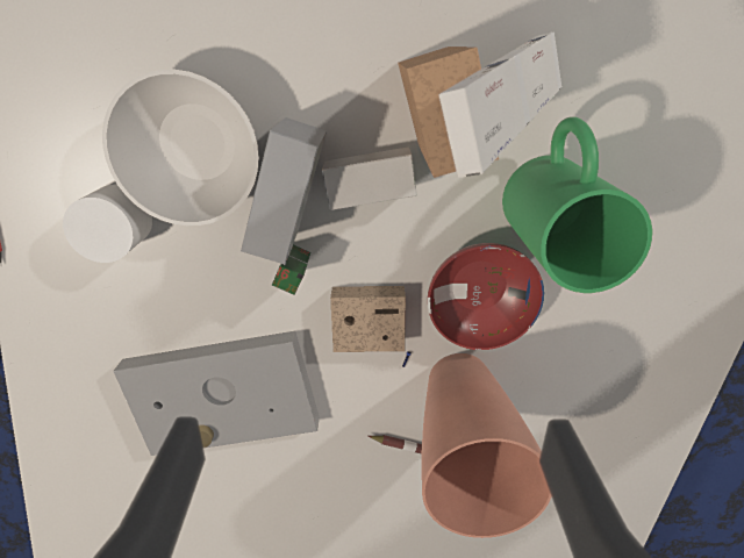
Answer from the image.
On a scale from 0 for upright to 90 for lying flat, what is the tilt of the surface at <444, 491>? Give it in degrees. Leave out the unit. 6
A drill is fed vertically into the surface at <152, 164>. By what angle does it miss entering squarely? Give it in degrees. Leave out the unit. 47
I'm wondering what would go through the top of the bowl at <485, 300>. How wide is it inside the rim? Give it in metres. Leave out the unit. 0.094
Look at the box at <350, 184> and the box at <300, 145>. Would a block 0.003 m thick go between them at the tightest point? Yes
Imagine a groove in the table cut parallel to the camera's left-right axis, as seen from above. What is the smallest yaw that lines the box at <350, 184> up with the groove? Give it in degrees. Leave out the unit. 10
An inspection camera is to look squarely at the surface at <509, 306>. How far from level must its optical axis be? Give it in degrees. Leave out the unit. 57
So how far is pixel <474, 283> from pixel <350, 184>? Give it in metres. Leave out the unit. 0.147
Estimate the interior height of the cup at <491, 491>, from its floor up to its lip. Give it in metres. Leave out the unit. 0.139
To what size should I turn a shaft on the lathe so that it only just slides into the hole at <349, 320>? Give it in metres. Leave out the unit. 0.010
